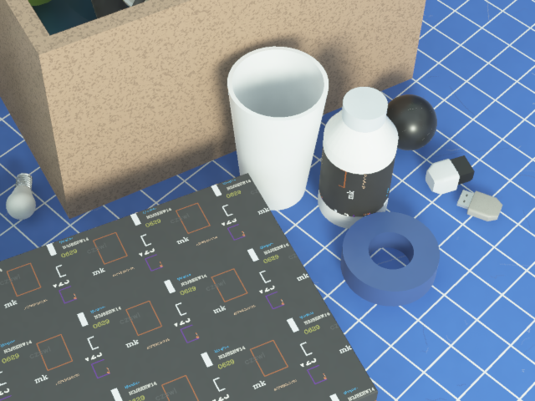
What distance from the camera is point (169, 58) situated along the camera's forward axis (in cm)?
78.9

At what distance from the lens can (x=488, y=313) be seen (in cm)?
82.0

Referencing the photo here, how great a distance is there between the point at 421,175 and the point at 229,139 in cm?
14.8

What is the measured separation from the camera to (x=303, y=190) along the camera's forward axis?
871 millimetres

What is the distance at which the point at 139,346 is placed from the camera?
2.417 ft

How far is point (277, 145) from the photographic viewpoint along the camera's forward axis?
80.0 cm

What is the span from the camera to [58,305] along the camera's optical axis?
75.4 cm

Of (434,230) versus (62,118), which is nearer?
(62,118)

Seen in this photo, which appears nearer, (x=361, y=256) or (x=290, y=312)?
(x=290, y=312)

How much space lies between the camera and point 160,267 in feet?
2.536

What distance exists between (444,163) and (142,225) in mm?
236

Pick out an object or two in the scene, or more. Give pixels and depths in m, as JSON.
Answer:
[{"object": "bottle", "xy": [357, 159], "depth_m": 0.801}, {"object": "bulb", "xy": [22, 198], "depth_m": 0.846}]

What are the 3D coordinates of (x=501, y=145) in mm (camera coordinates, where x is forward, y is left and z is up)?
(914, -182, 42)

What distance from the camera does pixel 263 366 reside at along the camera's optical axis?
2.395 feet

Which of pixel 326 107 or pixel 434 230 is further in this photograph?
pixel 326 107

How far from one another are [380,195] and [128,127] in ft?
0.606

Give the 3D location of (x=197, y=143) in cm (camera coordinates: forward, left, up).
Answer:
(87.3, 5.2, 4.2)

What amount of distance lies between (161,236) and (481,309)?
0.228 metres
